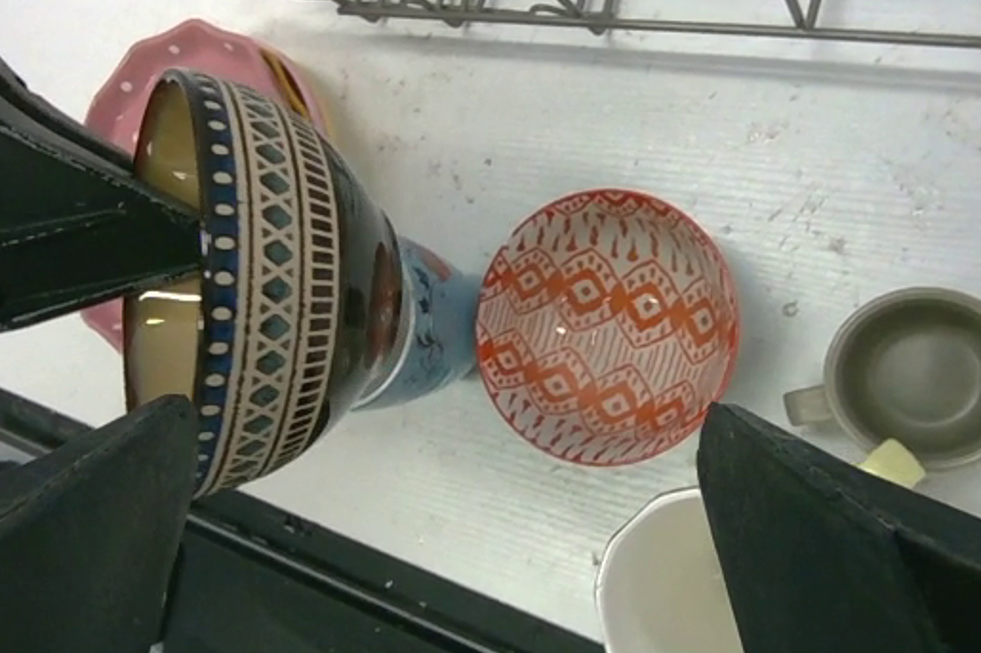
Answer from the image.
From what you can see on screen, is the red patterned bowl at (606, 324) up or down from the pink plate at (202, 48)?
Answer: down
To align with the stationary gripper, must the red patterned bowl at (606, 324) move right?
Answer: No
Which direction, right or left, gets the pink plate at (202, 48) over to the red patterned bowl at (606, 324)?
Answer: right
Does a 15 inches forward stroke of the gripper carry the fingertips past the red patterned bowl at (606, 324)?
Answer: Yes
